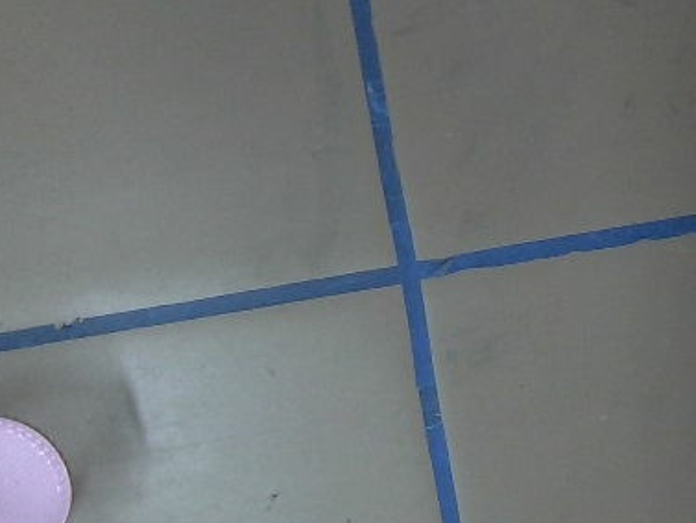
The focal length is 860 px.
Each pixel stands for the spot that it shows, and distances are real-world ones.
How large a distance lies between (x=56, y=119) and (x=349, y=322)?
0.597 feet

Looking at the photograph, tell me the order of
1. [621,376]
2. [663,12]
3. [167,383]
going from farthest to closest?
[167,383] > [621,376] > [663,12]

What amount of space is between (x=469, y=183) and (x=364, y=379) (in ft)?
0.388

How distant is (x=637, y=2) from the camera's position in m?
0.417

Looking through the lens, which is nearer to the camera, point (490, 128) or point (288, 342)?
point (490, 128)

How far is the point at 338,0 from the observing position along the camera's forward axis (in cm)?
43.4

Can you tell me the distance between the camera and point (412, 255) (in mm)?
447

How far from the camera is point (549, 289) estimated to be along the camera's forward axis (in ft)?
1.448

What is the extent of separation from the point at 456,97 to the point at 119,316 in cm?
21.2

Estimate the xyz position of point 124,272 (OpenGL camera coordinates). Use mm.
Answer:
(-117, -6, -466)

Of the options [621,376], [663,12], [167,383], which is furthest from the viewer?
[167,383]

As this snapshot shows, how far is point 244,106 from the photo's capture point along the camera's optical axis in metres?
0.446

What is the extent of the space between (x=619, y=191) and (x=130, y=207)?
253mm

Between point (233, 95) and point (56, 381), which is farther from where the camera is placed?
point (56, 381)

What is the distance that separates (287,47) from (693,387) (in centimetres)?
27.5

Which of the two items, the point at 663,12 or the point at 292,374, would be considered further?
the point at 292,374

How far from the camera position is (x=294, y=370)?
46.3 centimetres

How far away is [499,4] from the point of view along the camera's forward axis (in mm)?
425

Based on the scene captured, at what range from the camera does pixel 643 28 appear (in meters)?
0.418

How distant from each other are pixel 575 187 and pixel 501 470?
15.7 cm

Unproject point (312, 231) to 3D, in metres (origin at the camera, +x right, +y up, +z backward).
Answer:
(-0.018, 0.015, -0.451)

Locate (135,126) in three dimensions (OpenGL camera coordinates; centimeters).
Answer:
(-10.7, 6.8, -45.4)

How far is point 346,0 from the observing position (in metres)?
0.433
